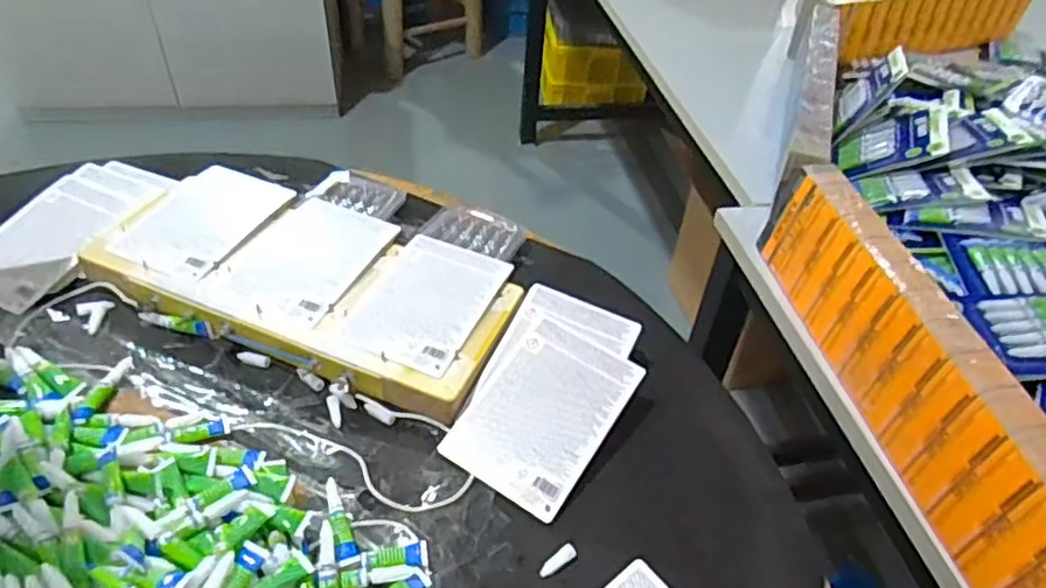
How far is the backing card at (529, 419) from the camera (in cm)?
63.2
